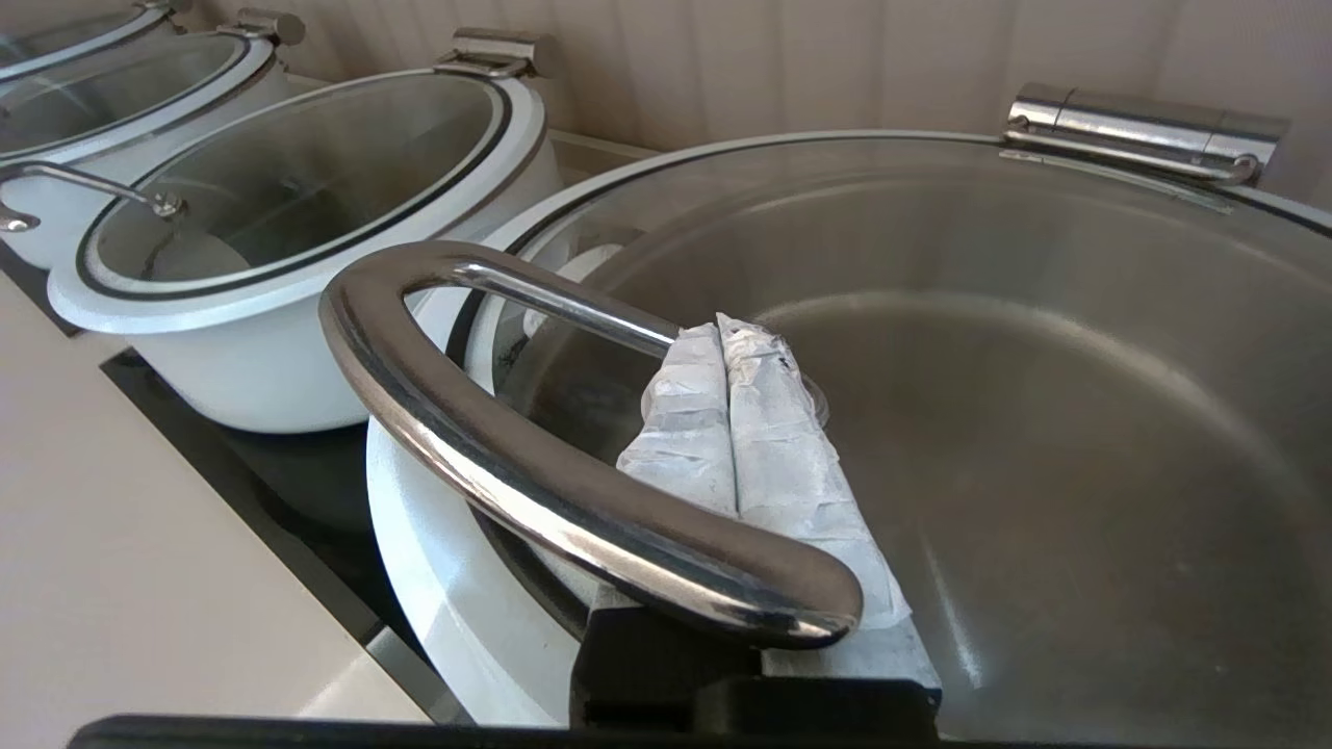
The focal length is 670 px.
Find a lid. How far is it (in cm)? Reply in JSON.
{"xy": [349, 170], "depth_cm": 55.4}
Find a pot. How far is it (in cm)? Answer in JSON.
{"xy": [1047, 310], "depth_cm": 29.8}
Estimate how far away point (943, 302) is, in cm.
31.7
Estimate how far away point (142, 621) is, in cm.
35.1
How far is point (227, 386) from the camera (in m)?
0.399
